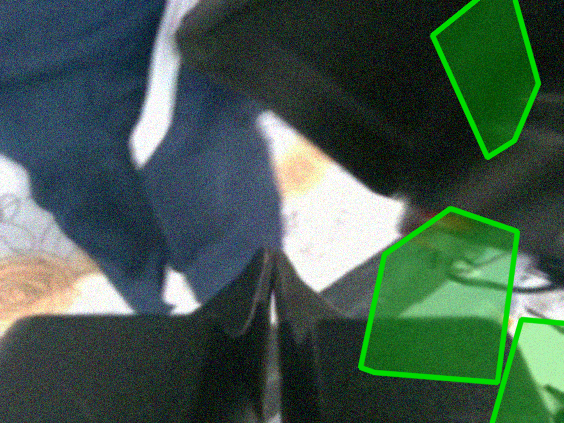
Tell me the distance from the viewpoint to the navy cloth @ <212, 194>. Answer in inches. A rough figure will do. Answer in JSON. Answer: {"value_in": 6}
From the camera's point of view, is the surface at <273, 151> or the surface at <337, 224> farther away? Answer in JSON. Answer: {"value": "surface at <337, 224>"}
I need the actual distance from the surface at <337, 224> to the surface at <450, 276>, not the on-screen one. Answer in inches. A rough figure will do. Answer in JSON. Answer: {"value_in": 10}
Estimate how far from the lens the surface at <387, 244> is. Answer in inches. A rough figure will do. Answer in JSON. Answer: {"value_in": 12}
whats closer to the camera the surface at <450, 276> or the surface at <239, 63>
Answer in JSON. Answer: {"value": "surface at <239, 63>"}
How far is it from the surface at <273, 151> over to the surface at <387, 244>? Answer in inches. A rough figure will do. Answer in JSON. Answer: {"value_in": 6}
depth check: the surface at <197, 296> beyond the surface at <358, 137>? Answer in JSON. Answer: {"value": true}
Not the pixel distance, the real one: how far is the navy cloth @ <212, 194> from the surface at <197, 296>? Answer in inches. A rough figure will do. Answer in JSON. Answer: {"value_in": 2}
